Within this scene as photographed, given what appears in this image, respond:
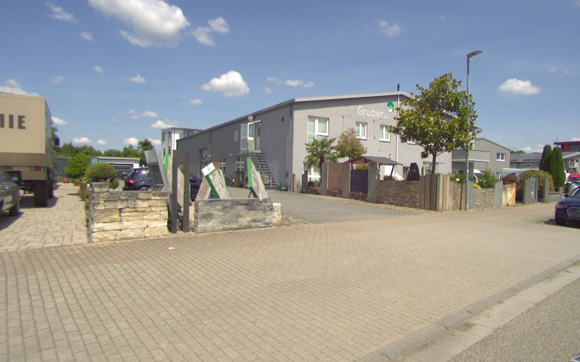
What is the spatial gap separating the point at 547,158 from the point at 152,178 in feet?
97.5

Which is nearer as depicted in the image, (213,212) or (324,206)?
(213,212)

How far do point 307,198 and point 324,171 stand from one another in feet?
11.6

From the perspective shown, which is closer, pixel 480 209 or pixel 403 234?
pixel 403 234

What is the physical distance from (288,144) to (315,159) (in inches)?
154

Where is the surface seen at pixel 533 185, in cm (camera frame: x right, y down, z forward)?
(1440, 27, 2161)

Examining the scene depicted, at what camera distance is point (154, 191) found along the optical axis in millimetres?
7216

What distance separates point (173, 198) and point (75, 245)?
6.74ft

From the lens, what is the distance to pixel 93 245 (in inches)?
247

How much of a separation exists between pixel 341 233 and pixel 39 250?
5.94 metres

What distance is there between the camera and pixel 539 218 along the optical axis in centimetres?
1345

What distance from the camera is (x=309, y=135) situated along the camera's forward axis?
25765 millimetres

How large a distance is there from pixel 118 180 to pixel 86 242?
2.94 m

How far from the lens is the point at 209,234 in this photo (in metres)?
7.55

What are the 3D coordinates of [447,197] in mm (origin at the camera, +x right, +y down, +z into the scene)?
(6440, 638, 14989)

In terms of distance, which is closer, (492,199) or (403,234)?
(403,234)

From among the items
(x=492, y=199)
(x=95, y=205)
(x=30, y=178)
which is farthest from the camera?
(x=492, y=199)

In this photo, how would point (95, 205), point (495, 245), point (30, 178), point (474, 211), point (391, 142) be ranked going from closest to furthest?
point (95, 205)
point (495, 245)
point (30, 178)
point (474, 211)
point (391, 142)

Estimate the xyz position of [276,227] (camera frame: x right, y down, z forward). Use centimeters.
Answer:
(-32, 108, 883)

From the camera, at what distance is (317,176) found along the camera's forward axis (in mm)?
26235

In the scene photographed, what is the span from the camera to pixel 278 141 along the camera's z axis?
88.0 ft

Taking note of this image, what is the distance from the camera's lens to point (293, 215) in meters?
11.3

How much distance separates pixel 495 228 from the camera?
10751 mm
